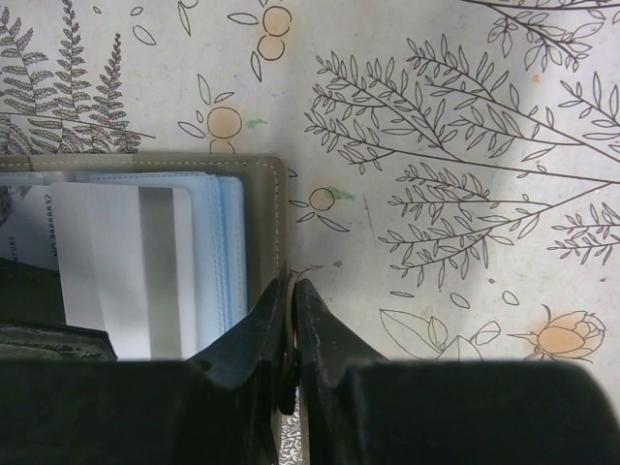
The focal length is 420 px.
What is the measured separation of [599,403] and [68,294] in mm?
172

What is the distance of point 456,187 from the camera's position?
133 mm

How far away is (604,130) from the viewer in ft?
0.397

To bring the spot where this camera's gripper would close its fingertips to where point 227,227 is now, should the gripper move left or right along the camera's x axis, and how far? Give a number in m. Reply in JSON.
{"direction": "left", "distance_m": 0.022}

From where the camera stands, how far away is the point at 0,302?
14.6 centimetres

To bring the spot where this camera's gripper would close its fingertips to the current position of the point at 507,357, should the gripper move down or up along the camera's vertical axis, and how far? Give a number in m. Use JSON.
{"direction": "down", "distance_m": 0.022}

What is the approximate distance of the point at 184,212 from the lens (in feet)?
0.467

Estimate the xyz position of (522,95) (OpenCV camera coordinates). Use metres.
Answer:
(0.061, -0.040, 0.123)

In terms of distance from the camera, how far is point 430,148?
0.433 feet

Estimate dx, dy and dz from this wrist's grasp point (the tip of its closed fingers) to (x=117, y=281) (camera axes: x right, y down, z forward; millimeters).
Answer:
(-65, -2, 5)

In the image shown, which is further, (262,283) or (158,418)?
(262,283)

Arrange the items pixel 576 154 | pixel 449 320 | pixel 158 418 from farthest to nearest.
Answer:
pixel 449 320, pixel 576 154, pixel 158 418

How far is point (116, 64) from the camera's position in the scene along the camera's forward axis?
14.7 centimetres

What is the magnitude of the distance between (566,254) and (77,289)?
171 mm

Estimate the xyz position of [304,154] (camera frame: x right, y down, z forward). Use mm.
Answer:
(-2, -26, 141)

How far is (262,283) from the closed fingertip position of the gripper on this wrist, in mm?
12

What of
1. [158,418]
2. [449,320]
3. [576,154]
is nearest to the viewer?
[158,418]

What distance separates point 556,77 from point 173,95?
0.394 feet

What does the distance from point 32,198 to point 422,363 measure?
0.535 ft

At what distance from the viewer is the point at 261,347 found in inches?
3.34

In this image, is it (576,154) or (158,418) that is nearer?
(158,418)

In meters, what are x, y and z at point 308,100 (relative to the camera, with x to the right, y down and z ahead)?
(-0.001, -0.043, 0.136)

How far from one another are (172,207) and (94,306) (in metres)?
0.054

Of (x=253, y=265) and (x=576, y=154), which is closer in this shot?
(x=576, y=154)

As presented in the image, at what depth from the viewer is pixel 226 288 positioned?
0.149m

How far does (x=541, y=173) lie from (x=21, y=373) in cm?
13.5

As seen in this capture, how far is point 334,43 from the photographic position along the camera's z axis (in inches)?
5.13
